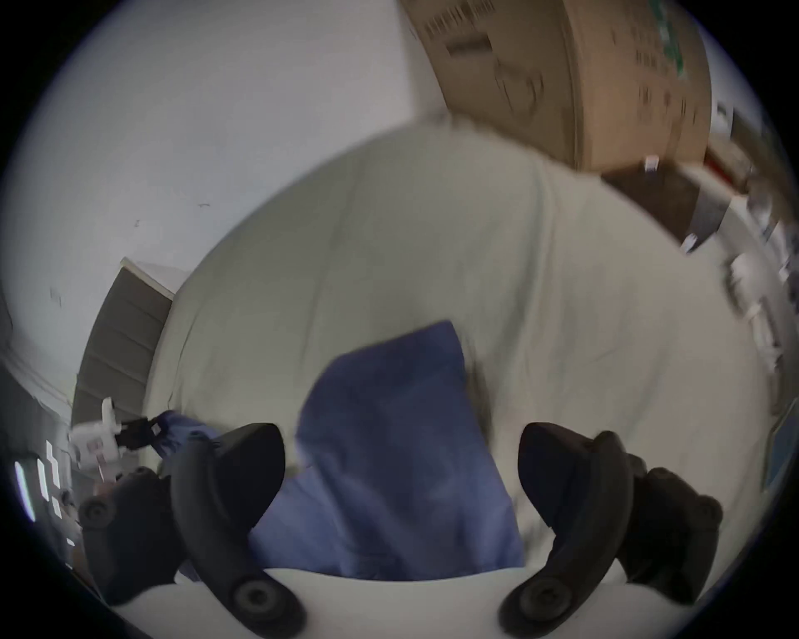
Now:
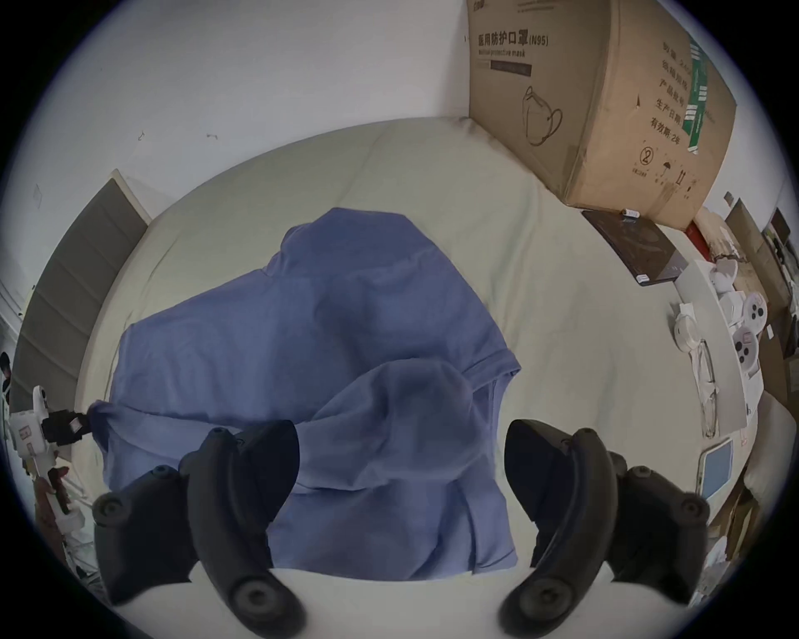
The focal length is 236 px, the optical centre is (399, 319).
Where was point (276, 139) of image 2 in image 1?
[266, 190]
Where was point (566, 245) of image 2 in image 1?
[596, 229]
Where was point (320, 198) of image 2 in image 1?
[315, 248]
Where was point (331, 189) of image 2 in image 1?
[325, 233]
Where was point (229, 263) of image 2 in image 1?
[244, 338]
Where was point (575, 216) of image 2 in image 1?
[595, 186]
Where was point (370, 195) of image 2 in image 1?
[364, 231]
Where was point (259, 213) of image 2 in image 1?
[262, 277]
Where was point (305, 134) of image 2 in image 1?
[293, 178]
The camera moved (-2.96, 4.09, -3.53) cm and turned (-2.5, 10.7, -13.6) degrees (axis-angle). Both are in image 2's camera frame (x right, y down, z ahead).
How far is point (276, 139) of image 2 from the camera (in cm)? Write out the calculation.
Match in image 1: (266, 190)
Lens distortion: too large to triangulate
Depth: about 60.7 cm
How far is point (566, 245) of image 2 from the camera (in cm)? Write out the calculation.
Match in image 1: (596, 229)
Lens distortion: too large to triangulate
Depth: about 25.2 cm
